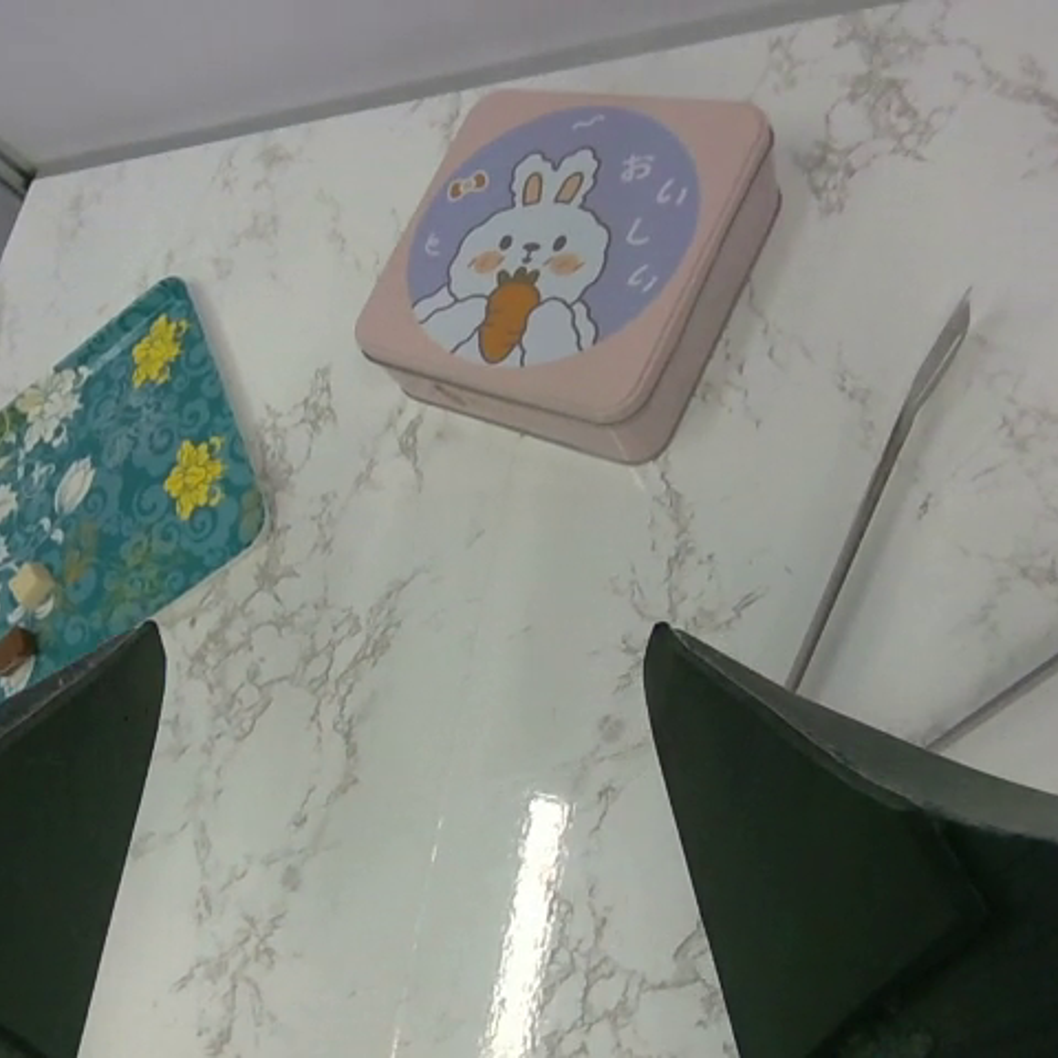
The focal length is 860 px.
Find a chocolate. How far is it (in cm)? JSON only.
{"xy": [14, 649], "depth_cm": 60.5}
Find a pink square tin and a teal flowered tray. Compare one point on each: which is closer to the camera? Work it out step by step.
Pink square tin: pixel (563, 276), depth: about 44.2 cm
Teal flowered tray: pixel (113, 479), depth: about 63.8 cm
Depths: 44.2 < 63.8
Closer to the camera: pink square tin
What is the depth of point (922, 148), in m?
0.439
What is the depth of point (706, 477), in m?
0.435
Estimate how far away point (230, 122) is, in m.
0.759
